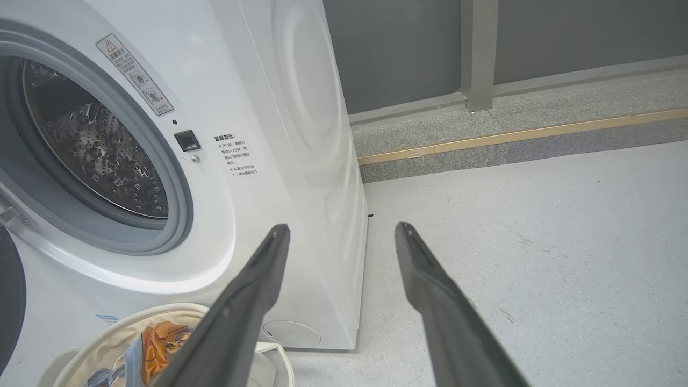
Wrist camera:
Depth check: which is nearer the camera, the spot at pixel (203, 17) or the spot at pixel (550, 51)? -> spot at pixel (203, 17)
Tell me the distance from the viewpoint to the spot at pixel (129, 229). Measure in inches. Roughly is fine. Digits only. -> 18
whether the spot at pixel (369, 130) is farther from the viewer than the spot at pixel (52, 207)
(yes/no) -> yes
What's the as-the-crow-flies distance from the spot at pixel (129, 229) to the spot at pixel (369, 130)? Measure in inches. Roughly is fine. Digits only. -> 35
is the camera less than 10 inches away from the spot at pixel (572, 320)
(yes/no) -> no
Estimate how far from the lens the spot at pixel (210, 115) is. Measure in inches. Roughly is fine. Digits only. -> 10
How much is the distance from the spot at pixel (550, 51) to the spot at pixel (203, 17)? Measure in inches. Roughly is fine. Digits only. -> 48
